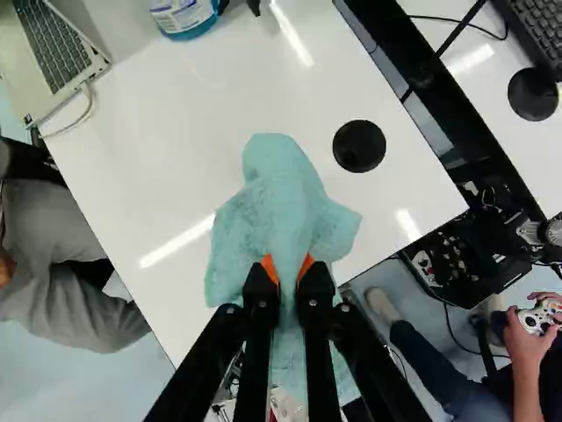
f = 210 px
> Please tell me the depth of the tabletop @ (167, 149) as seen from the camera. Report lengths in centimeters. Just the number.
37.7
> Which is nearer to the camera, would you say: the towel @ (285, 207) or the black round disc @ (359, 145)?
towel
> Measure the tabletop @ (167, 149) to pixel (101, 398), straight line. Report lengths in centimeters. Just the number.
181.8
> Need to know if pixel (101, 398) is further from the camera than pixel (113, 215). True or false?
True
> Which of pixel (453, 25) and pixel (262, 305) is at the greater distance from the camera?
pixel (453, 25)
